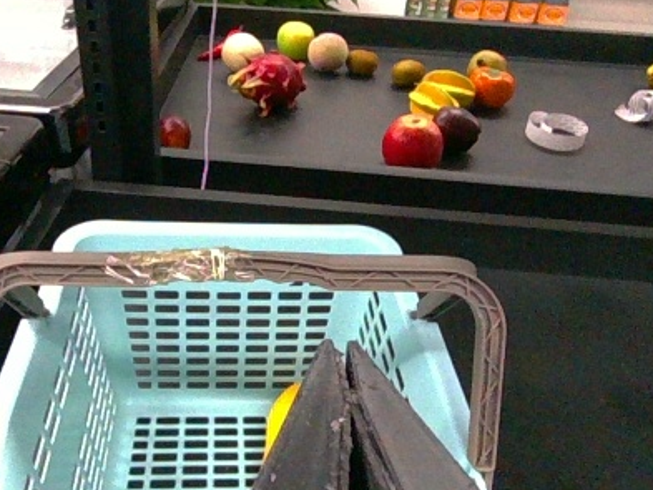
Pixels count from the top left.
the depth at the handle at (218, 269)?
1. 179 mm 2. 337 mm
2
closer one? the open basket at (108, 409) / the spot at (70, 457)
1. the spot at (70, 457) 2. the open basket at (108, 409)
1
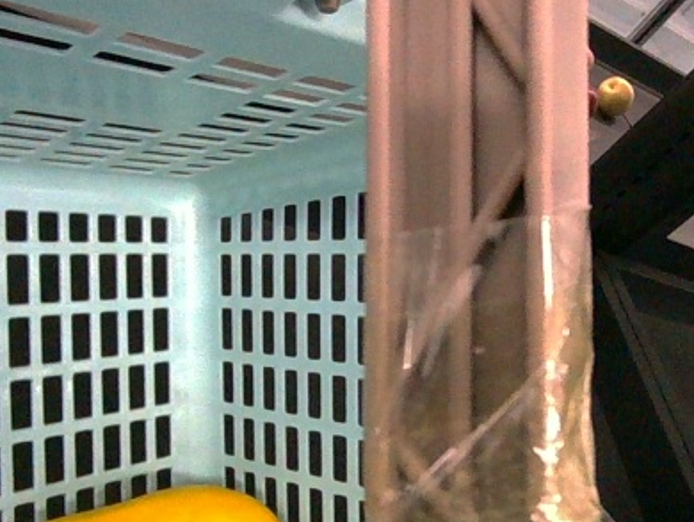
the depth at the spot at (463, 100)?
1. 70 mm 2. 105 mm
1
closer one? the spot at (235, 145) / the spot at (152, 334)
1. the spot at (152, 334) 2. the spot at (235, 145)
2
